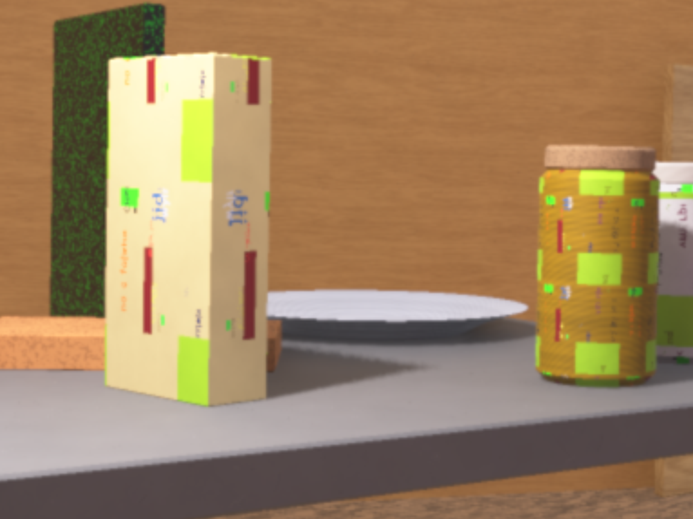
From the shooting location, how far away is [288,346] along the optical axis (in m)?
1.073

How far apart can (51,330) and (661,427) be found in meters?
0.395

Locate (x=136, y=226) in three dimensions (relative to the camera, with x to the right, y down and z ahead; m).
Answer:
(-0.118, -0.019, 0.845)

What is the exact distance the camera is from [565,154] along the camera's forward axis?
885 millimetres

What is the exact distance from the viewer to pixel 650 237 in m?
0.887

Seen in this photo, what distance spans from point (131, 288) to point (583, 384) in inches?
10.81

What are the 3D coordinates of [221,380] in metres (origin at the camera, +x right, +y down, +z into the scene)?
(-0.067, 0.066, 0.808)

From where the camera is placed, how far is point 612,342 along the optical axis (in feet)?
2.882

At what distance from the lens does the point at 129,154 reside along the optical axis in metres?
0.849

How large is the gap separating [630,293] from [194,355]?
0.868ft

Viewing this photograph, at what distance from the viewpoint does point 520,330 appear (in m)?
1.197

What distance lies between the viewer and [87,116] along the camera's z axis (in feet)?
8.413

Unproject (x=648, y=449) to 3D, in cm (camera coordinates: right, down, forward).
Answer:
(16.9, 10.6, 81.4)

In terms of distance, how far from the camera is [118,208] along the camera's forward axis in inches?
33.77

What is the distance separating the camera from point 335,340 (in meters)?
1.109
